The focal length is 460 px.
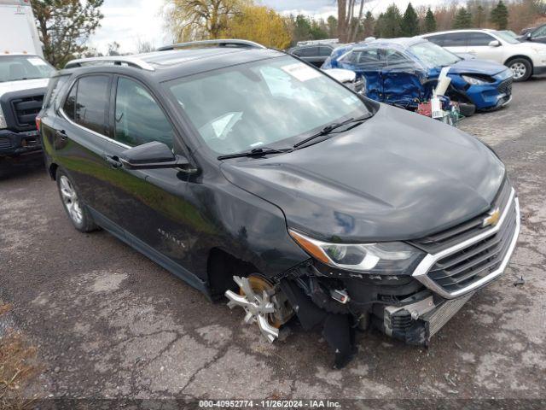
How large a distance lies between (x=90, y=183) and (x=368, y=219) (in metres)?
3.01

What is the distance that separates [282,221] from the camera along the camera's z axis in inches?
97.5

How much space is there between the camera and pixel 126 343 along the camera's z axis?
3.24 metres

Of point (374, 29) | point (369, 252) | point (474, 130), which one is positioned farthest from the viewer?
point (374, 29)

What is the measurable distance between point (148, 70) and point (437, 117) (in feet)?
15.4

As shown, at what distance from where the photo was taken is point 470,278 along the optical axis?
8.05ft

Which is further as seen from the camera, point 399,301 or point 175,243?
point 175,243

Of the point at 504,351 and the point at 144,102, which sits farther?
the point at 144,102

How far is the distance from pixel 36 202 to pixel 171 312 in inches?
163

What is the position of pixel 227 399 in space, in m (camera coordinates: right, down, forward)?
(-0.26, 1.11, 2.62)

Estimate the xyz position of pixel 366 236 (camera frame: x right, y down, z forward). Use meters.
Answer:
(0.47, 0.16, 2.31)

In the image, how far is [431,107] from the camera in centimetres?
704

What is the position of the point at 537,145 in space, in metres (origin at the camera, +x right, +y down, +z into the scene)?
(3.84, -0.86, 6.64)

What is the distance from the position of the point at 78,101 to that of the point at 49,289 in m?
1.80

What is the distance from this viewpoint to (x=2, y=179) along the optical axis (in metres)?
8.09

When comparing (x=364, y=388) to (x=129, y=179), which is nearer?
(x=364, y=388)

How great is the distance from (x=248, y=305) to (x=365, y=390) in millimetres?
884

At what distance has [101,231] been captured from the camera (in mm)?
5242

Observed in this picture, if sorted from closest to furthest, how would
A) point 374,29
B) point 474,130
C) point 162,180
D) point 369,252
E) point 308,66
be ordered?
point 369,252 → point 162,180 → point 308,66 → point 474,130 → point 374,29

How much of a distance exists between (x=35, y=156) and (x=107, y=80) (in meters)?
6.99

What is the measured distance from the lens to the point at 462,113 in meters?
9.11

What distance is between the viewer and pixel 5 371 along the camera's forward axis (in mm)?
3031

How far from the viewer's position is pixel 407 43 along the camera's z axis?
33.1 feet
